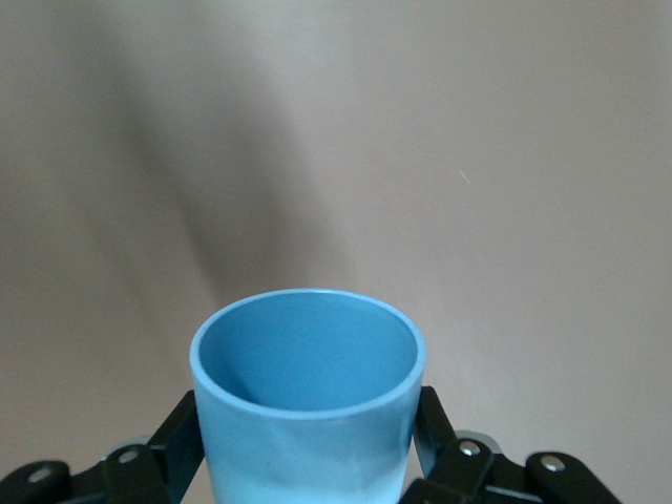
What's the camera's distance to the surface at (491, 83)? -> 0.321 m
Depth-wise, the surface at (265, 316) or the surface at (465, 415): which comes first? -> The surface at (265, 316)
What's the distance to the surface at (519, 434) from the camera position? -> 0.326 m
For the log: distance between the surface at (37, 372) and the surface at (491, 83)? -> 0.438 m
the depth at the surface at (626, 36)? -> 0.319 m
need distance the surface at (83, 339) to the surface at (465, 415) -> 0.317 m
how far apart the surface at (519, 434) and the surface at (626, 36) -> 0.328 m
